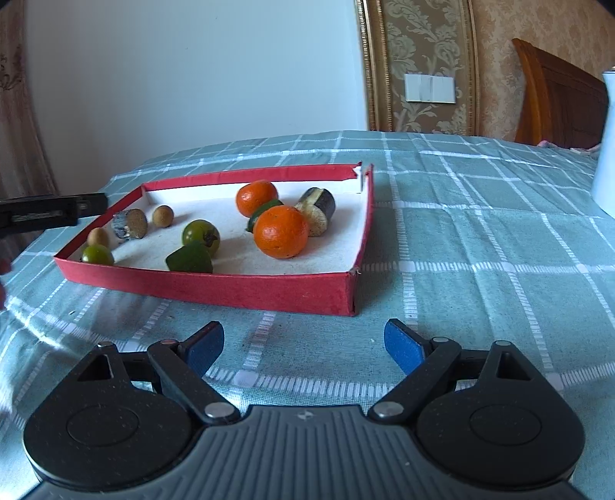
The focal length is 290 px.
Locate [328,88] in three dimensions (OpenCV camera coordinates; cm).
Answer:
(7.3, -51.7, 78.0)

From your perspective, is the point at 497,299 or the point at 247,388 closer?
the point at 247,388

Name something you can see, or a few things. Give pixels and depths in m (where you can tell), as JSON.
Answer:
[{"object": "shallow red box", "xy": [246, 287], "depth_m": 0.172}, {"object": "white jug", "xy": [605, 146]}, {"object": "teal checked cloth", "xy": [481, 239], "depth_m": 0.224}]

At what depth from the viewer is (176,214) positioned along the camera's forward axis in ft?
1.082

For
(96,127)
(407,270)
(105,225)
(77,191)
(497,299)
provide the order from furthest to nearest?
(77,191)
(96,127)
(105,225)
(407,270)
(497,299)

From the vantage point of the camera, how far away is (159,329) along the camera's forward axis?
18.2 centimetres

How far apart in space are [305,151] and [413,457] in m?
0.498

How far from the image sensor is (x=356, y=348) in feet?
0.508

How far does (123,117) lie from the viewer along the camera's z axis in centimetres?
76.4

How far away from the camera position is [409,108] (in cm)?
75.0

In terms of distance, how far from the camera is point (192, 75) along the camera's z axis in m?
0.723

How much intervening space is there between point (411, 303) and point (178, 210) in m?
0.296

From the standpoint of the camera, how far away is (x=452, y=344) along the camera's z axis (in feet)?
0.277

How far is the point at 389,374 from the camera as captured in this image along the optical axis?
137mm

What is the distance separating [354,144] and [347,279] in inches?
16.74

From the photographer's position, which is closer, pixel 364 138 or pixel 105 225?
pixel 105 225

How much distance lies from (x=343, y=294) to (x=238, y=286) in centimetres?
6.3

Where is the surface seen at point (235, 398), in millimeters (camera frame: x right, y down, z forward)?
(-36, 74, 134)
